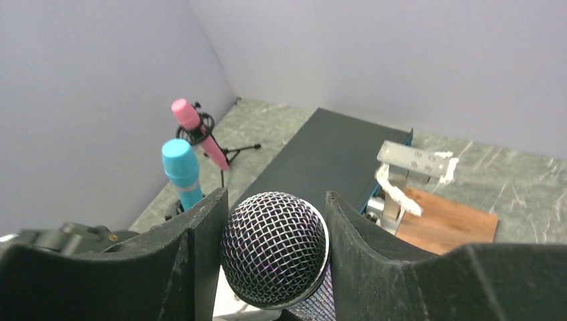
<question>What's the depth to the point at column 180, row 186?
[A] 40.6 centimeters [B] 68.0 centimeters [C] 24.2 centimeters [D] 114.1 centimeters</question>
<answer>A</answer>
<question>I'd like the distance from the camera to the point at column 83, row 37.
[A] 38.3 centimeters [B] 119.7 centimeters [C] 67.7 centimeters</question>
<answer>C</answer>
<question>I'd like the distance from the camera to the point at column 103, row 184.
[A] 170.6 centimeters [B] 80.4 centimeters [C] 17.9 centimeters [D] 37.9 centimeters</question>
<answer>B</answer>
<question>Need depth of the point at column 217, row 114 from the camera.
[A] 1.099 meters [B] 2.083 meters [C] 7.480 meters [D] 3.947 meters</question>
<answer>A</answer>
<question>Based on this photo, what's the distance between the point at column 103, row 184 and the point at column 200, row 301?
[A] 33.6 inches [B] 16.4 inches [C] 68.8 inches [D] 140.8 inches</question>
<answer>A</answer>
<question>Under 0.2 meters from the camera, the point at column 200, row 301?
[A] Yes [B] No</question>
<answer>A</answer>
